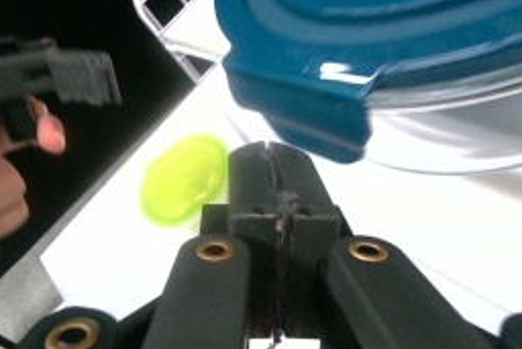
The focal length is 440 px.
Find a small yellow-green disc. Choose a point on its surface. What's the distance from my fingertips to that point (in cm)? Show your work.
Where the fingertips would meet: at (256, 195), depth ~ 11.2 cm
Small yellow-green disc: at (184, 178), depth ~ 43.6 cm
Forward = object depth - fingertip depth = 43.6 - 11.2 = 32.4 cm
Right of the fingertips ~ -4.4 cm
Down from the fingertips ~ 0.8 cm
Straight-line distance = sqrt(forward**2 + right**2 + down**2) = sqrt(32.4**2 + (-4.4)**2 + 0.8**2) = 32.7 cm
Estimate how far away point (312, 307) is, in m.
0.084
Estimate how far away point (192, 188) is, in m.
0.422
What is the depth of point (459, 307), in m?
0.301
